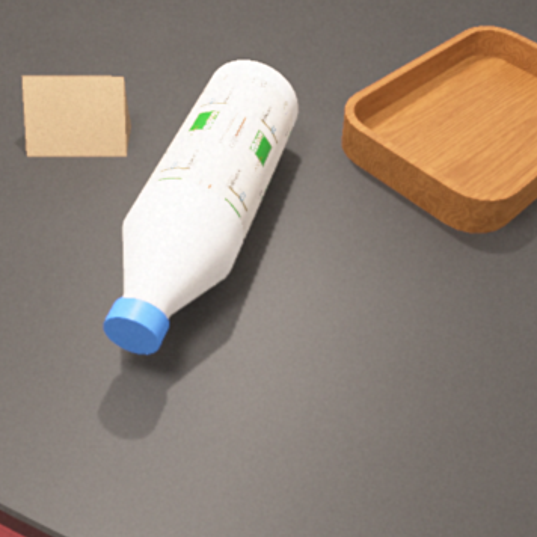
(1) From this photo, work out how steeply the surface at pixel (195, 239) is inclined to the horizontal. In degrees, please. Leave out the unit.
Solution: 43
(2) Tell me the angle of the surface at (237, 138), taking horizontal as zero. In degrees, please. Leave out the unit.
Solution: 25
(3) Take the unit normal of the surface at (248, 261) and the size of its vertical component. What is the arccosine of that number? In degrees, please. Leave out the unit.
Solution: 0
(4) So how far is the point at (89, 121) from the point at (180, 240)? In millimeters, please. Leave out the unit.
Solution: 170
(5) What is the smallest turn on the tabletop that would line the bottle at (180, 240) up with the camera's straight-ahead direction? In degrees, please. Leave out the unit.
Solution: 16
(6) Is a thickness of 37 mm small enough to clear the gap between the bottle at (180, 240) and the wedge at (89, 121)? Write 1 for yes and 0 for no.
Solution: 1
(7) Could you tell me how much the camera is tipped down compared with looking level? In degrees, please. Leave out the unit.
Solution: 50
